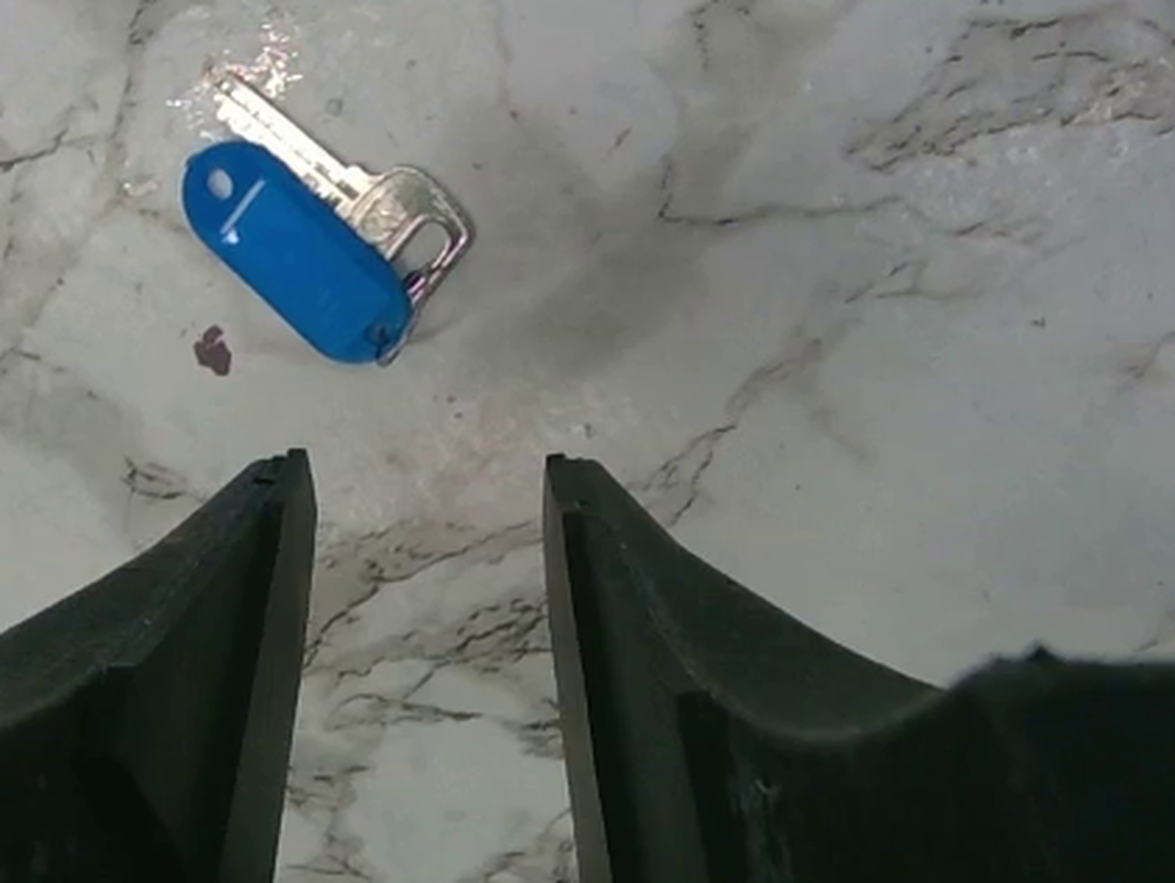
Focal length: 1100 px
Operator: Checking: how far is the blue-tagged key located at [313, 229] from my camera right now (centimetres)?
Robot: about 19.4 cm
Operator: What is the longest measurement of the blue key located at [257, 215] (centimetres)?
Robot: about 5.0 cm
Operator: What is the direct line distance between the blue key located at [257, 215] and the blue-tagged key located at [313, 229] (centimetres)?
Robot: about 1.1 cm
